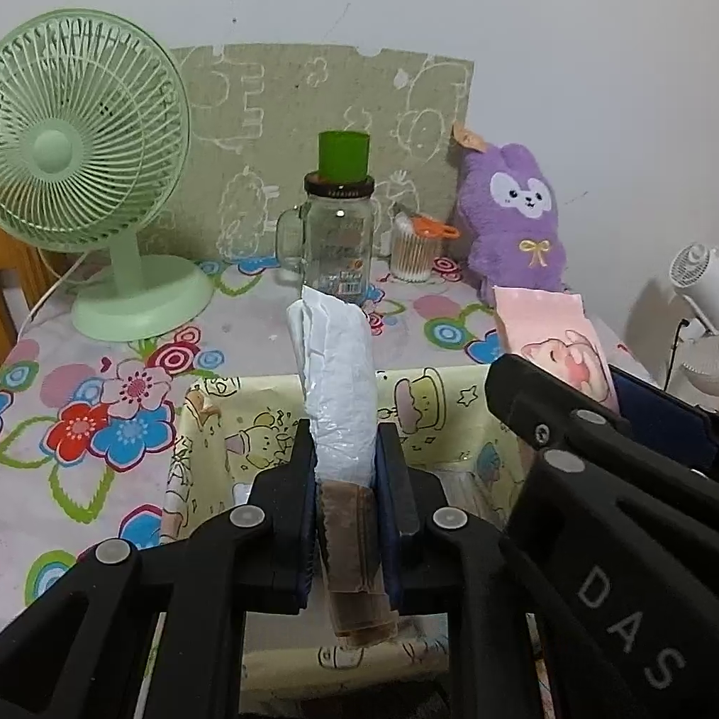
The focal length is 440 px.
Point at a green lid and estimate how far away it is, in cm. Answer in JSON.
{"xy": [342, 152], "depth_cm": 39.7}
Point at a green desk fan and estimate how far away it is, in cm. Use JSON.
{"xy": [74, 130], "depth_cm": 25.6}
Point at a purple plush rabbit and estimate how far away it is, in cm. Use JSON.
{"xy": [508, 206], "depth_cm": 47.7}
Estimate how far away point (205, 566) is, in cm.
6.2
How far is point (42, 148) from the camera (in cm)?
25.1
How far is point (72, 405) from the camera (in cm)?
32.5
